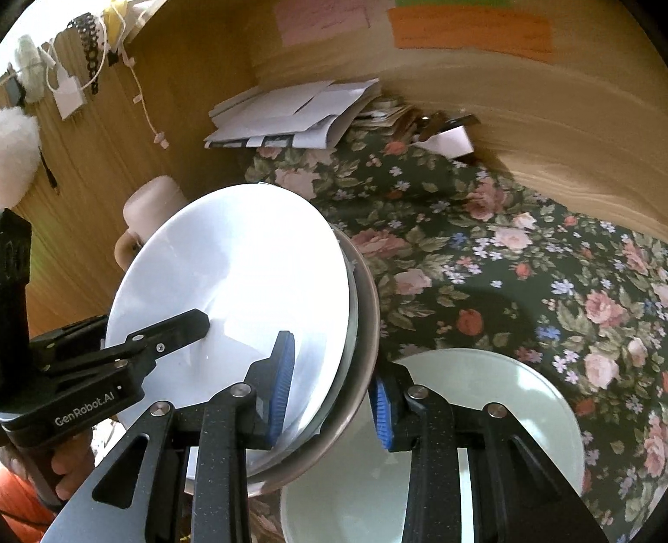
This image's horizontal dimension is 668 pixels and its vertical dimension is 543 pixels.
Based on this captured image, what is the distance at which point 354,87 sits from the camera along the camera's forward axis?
10.62 inches

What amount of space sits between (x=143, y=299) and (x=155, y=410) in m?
0.108

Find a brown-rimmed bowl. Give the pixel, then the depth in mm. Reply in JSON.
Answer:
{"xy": [368, 301], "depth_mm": 102}

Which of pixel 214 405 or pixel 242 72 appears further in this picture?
pixel 242 72

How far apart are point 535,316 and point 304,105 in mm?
333

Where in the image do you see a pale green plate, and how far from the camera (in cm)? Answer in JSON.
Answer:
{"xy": [531, 400], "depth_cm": 12.5}

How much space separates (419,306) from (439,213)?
0.140 meters

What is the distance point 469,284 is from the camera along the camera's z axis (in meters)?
0.233

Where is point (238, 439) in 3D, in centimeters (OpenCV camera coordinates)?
(-2.5, 4.4, 5.7)

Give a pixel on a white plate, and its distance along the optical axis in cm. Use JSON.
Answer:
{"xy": [236, 266], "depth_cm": 16.1}

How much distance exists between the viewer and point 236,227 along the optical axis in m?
0.150

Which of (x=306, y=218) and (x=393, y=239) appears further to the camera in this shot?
(x=393, y=239)

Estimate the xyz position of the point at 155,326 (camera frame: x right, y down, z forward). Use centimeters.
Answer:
(-9.6, 2.9, 12.0)

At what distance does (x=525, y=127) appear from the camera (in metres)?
0.240

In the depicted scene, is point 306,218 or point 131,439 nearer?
point 131,439

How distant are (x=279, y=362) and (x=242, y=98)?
0.449 m

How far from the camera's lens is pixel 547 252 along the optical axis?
0.232 m

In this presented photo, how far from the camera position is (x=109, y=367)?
76mm

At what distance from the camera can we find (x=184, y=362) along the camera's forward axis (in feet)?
0.469

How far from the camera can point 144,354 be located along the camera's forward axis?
102 millimetres
